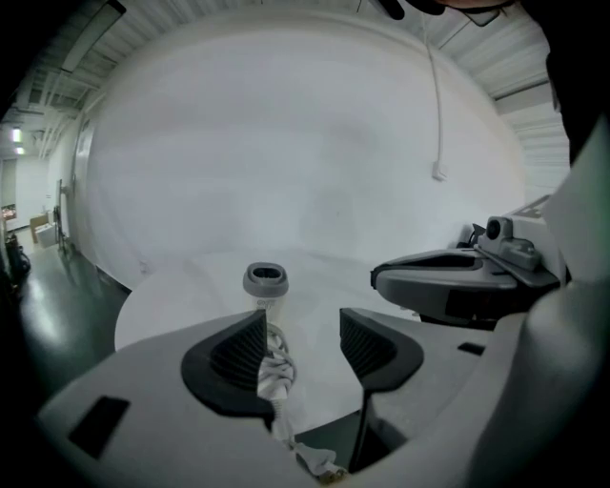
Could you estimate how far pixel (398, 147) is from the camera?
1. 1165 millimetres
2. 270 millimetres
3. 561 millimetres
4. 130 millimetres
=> 3
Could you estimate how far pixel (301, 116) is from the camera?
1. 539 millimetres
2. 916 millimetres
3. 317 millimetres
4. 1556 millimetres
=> 1
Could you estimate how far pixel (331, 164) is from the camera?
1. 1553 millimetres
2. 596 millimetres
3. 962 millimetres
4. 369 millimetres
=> 2
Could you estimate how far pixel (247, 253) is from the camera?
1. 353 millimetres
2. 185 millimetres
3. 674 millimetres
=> 3
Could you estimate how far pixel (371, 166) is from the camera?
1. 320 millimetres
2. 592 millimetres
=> 2
